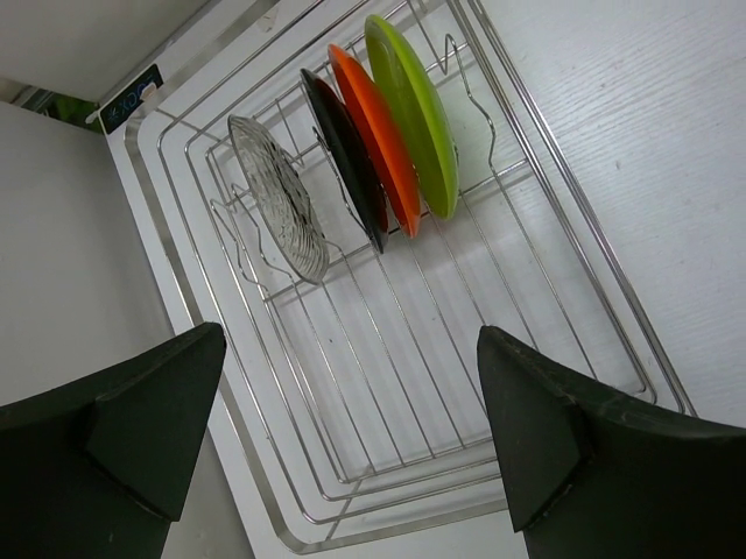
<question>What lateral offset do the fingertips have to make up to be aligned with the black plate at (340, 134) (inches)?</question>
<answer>0.4in left</answer>
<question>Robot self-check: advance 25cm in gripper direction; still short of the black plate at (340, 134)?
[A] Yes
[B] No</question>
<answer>[B]</answer>
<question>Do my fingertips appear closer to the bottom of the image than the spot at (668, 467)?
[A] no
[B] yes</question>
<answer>[A]</answer>
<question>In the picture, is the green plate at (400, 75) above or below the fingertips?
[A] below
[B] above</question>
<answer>[B]</answer>
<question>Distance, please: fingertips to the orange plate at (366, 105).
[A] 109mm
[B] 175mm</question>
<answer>[B]</answer>
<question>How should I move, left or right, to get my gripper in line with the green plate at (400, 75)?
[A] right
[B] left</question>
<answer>[A]</answer>
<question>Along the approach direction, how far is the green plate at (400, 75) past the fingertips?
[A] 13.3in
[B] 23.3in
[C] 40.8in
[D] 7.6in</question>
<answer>[D]</answer>
